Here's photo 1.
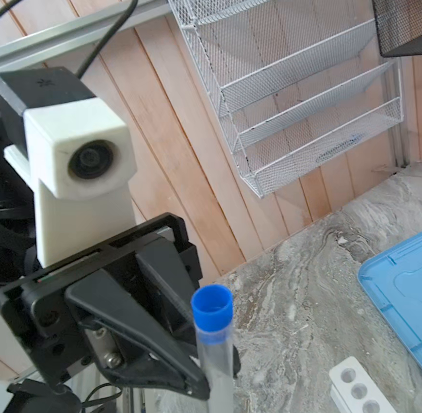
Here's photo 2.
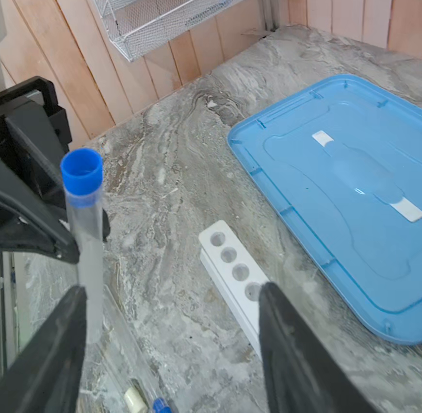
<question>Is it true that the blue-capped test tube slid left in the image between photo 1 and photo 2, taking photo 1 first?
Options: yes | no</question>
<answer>yes</answer>
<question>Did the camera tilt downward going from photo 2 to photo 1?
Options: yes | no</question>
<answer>no</answer>
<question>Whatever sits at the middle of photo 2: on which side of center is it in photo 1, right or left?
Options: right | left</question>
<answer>right</answer>
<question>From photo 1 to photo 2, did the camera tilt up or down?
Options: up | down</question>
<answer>down</answer>
